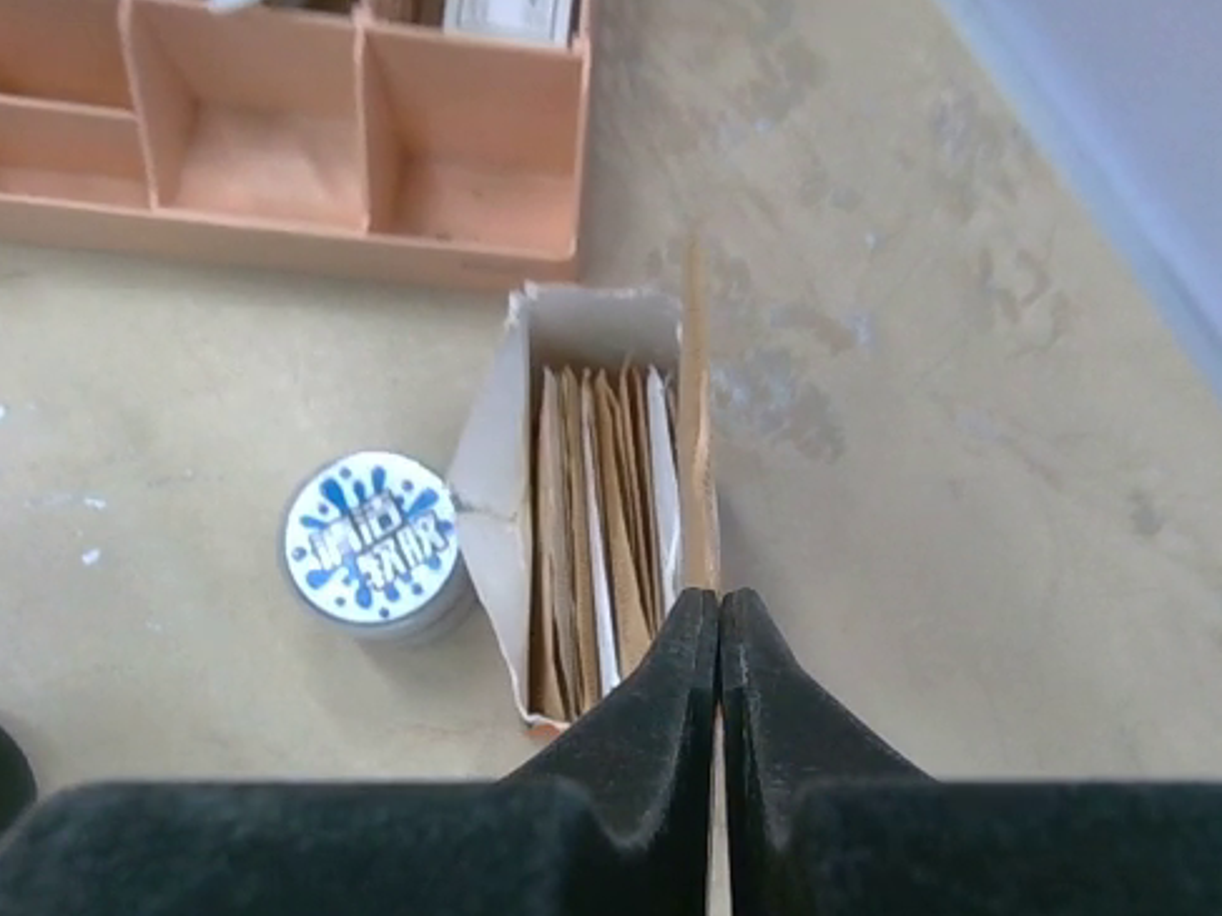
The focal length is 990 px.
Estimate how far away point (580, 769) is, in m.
0.082
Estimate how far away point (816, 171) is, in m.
0.476
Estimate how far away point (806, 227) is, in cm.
46.9
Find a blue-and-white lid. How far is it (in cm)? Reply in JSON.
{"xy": [367, 538], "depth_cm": 33.9}
